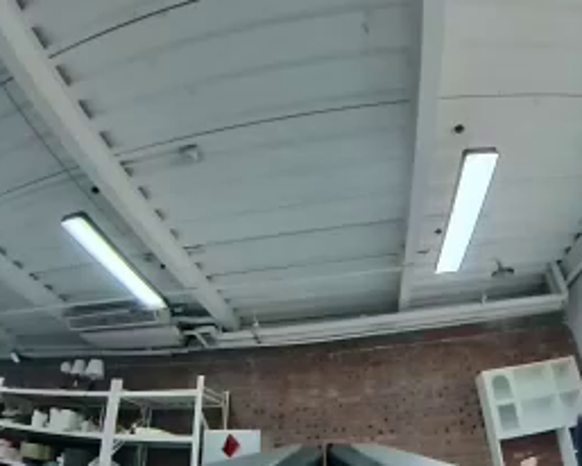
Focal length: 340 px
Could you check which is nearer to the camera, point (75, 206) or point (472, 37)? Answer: point (472, 37)
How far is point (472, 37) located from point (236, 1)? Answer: around 3.9 feet
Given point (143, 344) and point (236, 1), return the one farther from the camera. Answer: point (143, 344)
